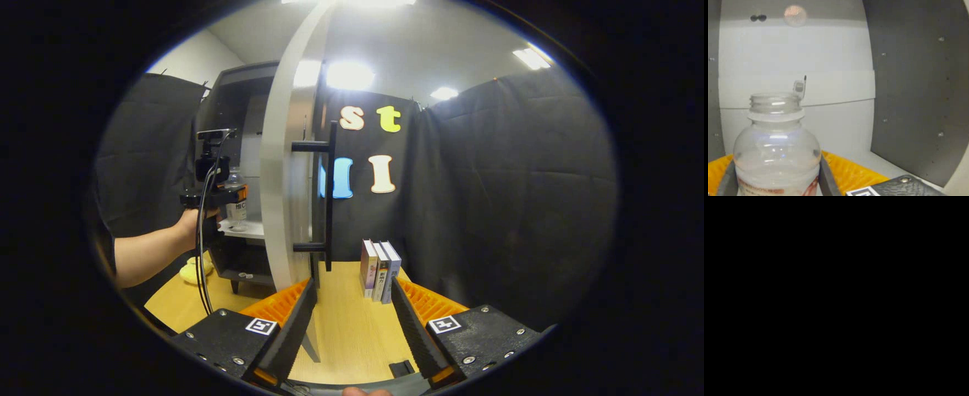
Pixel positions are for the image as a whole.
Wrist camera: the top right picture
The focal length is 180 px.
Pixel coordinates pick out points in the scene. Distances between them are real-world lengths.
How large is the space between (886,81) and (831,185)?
1.108 ft

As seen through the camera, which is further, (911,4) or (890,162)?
(890,162)

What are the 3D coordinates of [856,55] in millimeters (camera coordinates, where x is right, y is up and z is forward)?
(49, 119, 445)

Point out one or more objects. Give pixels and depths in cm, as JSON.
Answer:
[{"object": "bottle", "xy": [777, 169], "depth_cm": 11.2}]

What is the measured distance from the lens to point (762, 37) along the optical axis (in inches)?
13.86

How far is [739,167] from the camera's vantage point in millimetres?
111

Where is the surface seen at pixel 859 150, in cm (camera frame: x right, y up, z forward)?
(6.8, -16.4, 48.4)

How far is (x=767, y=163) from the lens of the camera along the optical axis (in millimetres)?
111

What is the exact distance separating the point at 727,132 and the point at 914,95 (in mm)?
404

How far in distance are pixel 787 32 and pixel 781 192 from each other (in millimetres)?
371

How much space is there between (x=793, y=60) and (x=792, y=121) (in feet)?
0.960

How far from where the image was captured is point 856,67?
44.8 cm

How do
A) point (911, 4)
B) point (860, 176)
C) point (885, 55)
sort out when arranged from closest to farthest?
point (860, 176)
point (911, 4)
point (885, 55)

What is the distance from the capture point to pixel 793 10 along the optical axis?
1.217 feet

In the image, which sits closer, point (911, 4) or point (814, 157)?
point (814, 157)

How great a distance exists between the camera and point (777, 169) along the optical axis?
11.2 centimetres

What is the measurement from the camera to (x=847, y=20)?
1.400 ft

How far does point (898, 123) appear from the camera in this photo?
1.262ft
